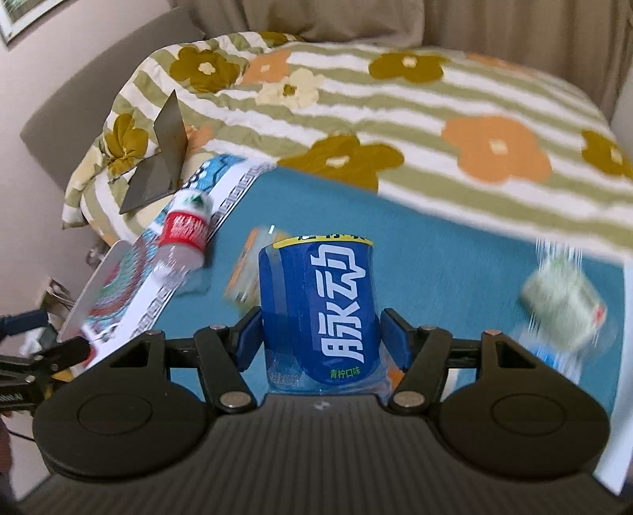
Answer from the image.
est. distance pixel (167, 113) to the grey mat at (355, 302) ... no grey mat in this image
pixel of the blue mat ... (436, 253)
